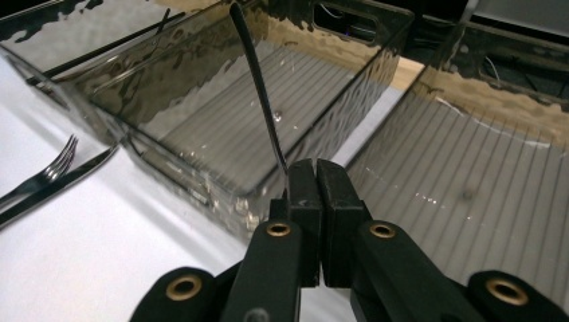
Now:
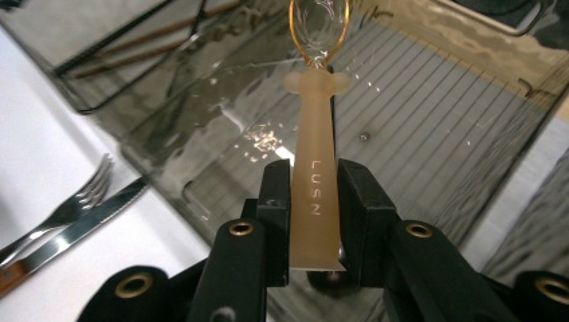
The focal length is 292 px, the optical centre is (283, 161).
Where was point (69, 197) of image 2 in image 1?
[38, 172]
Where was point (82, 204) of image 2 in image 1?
[48, 175]
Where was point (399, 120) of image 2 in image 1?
[302, 102]
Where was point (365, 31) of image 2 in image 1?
[278, 53]
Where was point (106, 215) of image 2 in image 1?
[71, 180]
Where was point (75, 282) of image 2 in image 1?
[40, 231]
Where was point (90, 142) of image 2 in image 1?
[57, 135]
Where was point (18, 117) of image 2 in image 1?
out of view
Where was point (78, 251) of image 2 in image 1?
[43, 209]
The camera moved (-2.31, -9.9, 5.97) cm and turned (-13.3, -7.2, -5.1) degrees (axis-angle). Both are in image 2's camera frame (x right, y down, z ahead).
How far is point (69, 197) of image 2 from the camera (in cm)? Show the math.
Match in image 1: (38, 172)
Lens distortion: small
Corrected for the turn = (38, 172) rotated by (13.3, 7.2, 5.1) degrees = (93, 86)
Parallax in y = 86 - 197 = -111 px
Pixels from centre = 86 - 161 = -75 px
Depth = (focal length · move down - pixels from centre · move ahead) / parallax = (292 · (-9.9) - (-75) · 5.97) / (-111) = (-2890.8 - (-447.75)) / (-111) = -2443.05 / (-111) = 22.0 cm
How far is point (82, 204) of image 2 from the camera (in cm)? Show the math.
Match in image 1: (48, 175)
Lens distortion: small
Corrected for the turn = (48, 175) rotated by (13.3, 7.2, 5.1) degrees = (101, 90)
Parallax in y = 90 - 204 = -114 px
Pixels from centre = 90 - 161 = -71 px
Depth = (focal length · move down - pixels from centre · move ahead) / parallax = (292 · (-9.9) - (-71) · 5.97) / (-114) = (-2890.8 - (-423.87)) / (-114) = -2466.93 / (-114) = 21.6 cm
